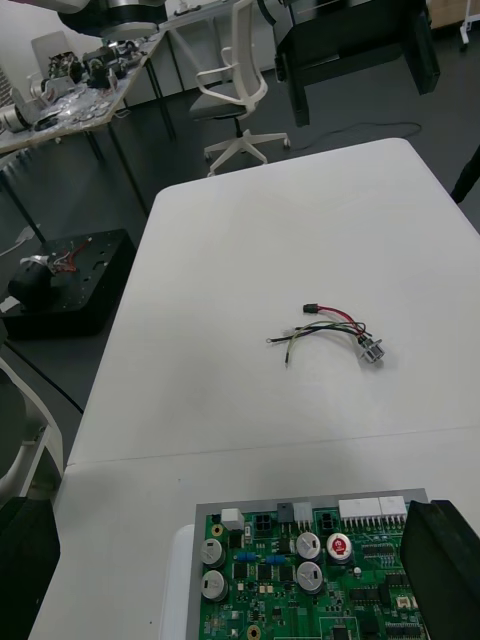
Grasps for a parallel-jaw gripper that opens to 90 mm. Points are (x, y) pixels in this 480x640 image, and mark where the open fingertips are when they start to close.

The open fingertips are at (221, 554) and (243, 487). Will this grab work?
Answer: No

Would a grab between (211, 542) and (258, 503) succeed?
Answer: No

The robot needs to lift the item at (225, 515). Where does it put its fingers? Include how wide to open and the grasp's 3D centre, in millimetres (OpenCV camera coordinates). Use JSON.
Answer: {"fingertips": [[202, 523], [265, 514]], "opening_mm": 54, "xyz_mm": [-1, 166, 327]}

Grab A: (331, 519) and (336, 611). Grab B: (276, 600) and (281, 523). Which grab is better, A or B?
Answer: A

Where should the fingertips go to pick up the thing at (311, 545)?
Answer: [[282, 585], [367, 542]]

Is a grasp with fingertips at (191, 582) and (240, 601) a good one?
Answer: Yes

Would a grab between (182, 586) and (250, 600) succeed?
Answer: Yes

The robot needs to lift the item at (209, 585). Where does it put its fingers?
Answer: [[193, 608], [238, 571]]

